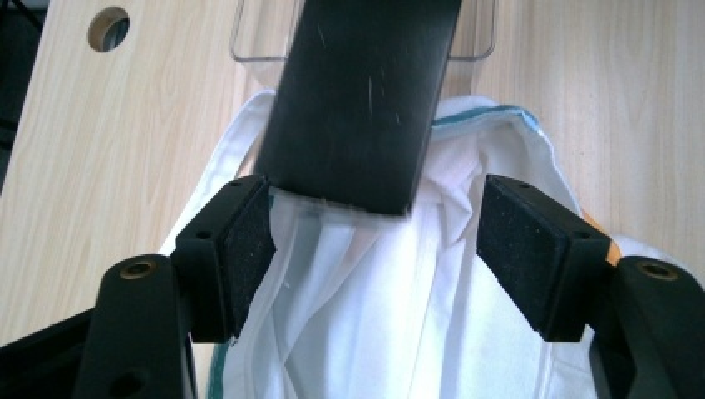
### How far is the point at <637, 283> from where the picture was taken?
6.5 cm

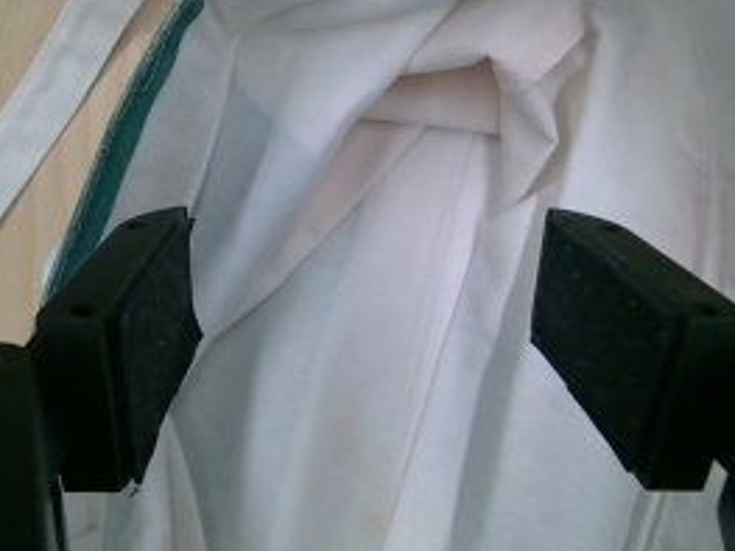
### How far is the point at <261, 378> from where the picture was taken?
22.5 cm

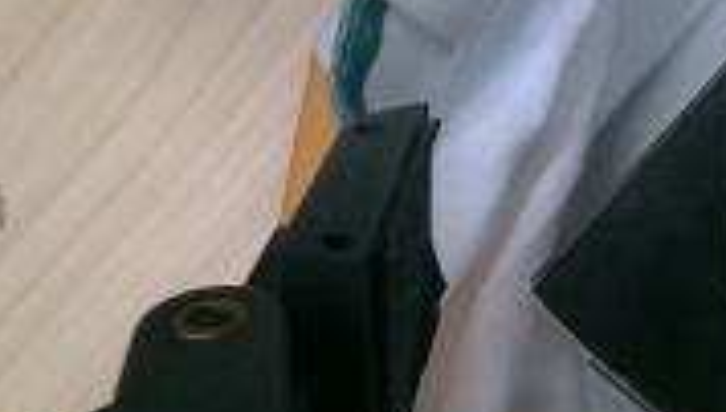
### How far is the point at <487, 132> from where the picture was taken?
17.3 cm

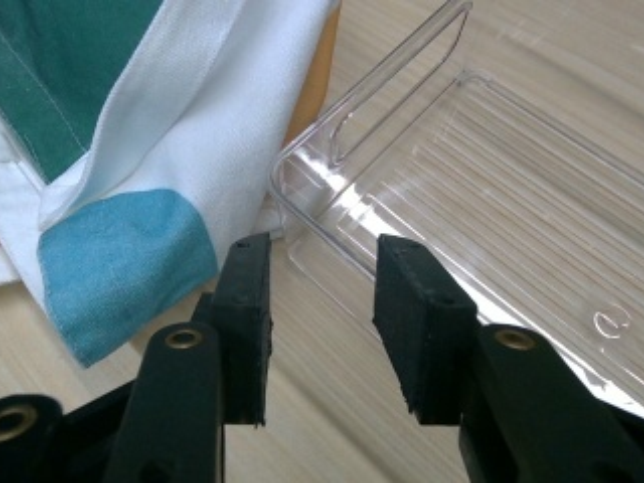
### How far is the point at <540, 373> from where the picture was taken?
6.5 cm

